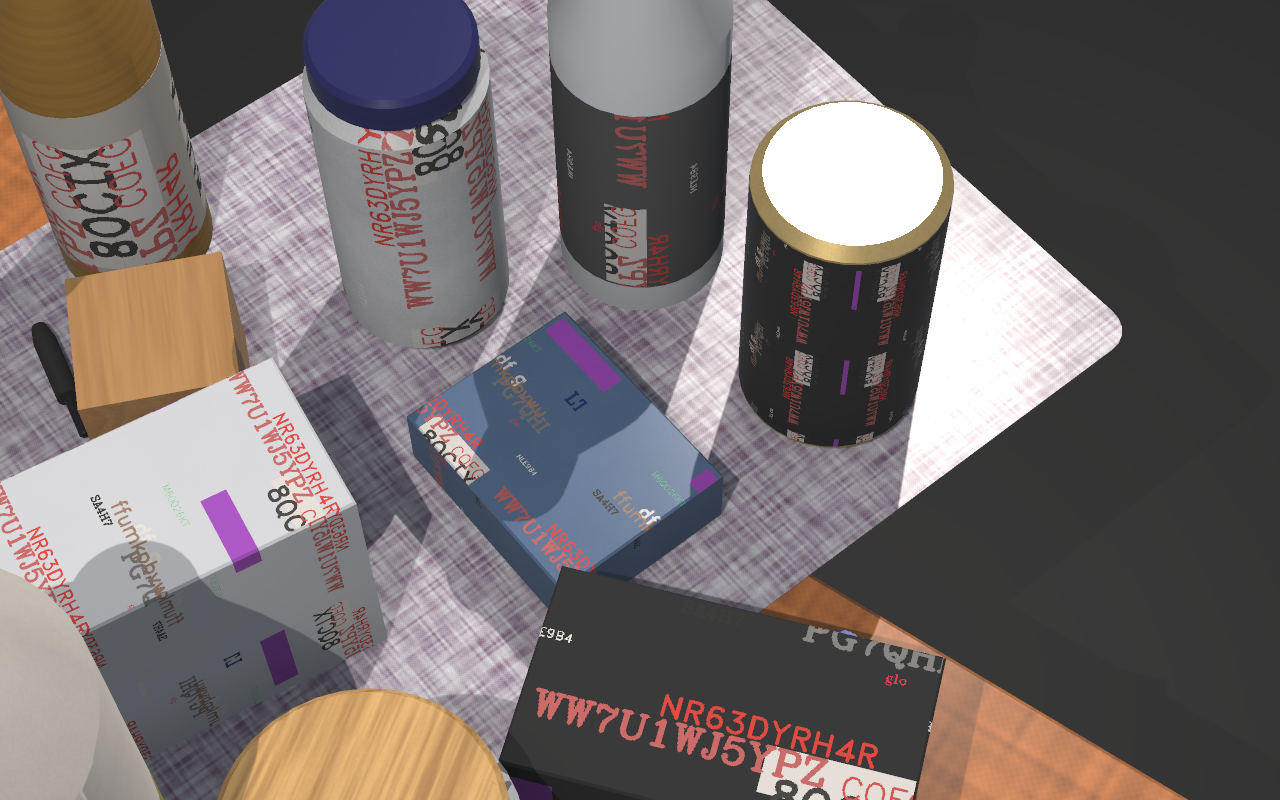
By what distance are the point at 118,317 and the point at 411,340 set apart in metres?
0.107

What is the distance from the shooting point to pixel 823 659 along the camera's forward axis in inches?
26.82

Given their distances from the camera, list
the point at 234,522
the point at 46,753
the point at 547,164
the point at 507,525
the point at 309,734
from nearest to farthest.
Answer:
the point at 46,753, the point at 309,734, the point at 234,522, the point at 507,525, the point at 547,164

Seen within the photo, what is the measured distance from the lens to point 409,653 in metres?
0.764

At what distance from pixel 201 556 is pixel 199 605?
1.8 cm

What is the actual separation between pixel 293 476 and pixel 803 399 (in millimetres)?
187

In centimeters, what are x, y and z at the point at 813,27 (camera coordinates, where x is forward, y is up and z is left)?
(180.0, 30.0, -14.0)

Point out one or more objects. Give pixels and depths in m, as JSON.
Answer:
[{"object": "cube", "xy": [151, 337], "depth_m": 0.767}, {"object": "jar", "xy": [408, 165], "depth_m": 0.731}]

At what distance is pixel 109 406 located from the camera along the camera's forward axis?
29.68 inches

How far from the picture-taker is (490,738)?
747 mm

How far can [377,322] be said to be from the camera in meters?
0.816

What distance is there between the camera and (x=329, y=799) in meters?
0.615

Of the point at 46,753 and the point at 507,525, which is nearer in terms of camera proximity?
the point at 46,753

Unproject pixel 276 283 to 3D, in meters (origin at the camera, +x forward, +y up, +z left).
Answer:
(0.845, 0.044, 0.137)

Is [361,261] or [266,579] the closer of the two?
[266,579]

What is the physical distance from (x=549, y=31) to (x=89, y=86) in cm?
15.4

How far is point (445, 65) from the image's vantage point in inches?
28.18

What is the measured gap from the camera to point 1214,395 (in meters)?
1.614
